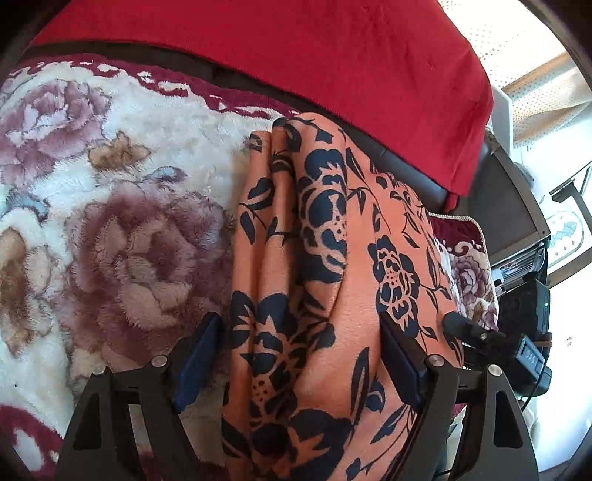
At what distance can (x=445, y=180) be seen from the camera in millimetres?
517

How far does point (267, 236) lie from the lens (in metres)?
0.11

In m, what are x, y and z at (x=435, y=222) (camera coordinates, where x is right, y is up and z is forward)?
(0.405, 0.085, 0.563)

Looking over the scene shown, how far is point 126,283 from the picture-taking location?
0.11 meters

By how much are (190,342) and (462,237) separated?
722mm

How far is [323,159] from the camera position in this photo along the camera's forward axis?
0.11m

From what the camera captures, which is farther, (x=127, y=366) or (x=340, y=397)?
(x=127, y=366)

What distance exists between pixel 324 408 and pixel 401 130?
1.666 feet

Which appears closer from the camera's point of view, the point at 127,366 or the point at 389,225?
the point at 127,366

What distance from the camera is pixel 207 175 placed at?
16.6 centimetres

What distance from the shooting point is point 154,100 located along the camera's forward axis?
16.2cm

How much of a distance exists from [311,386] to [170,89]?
11.73 inches

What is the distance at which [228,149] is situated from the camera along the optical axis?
0.19 m

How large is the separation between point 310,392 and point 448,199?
0.72 metres

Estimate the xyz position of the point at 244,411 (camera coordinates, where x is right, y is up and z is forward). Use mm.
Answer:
(-22, -69, 79)

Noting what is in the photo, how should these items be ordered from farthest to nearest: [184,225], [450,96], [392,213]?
[450,96] > [392,213] > [184,225]

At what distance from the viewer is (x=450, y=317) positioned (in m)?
0.16

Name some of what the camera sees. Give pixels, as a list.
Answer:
- bright red cloth [315, 48]
